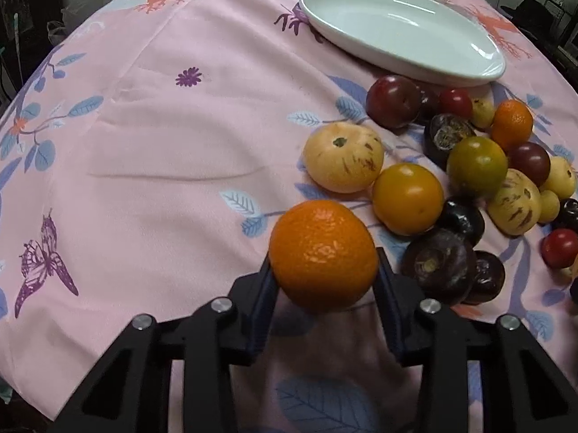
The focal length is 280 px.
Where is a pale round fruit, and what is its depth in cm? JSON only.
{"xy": [549, 199], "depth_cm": 15.8}
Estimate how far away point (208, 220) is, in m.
0.140
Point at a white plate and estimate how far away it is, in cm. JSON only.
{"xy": [408, 34], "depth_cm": 29.3}
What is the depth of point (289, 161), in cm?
16.7
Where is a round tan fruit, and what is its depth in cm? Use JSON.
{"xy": [343, 157], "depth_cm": 14.0}
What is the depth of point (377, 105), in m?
0.181
